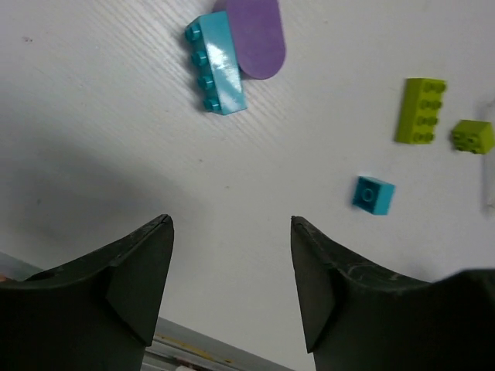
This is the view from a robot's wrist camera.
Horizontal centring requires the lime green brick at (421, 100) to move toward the left.
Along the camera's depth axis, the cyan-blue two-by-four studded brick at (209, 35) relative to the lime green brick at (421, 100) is closer.
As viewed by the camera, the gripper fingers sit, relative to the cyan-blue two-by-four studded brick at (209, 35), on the right.
